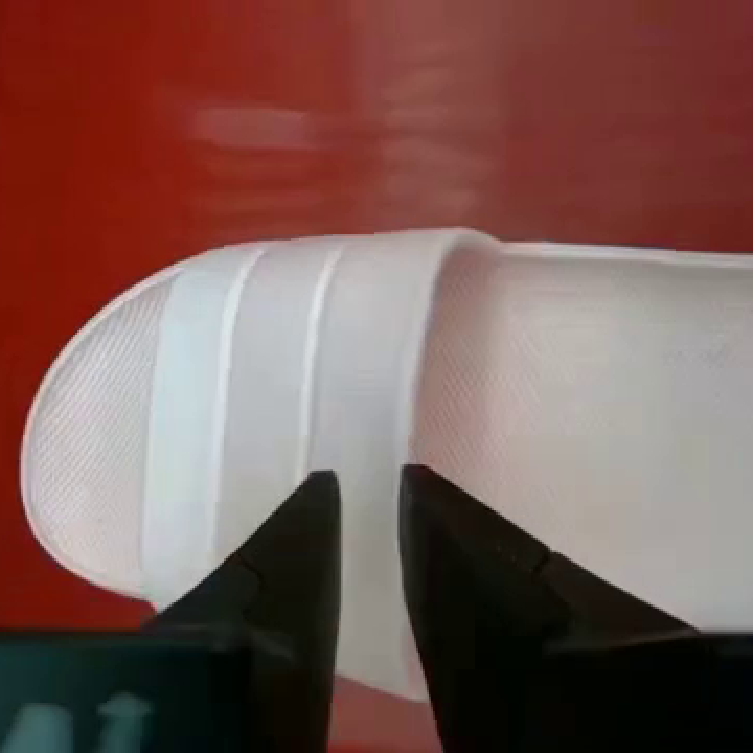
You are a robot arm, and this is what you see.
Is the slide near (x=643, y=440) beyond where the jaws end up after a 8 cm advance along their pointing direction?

No

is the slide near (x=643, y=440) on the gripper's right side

Yes

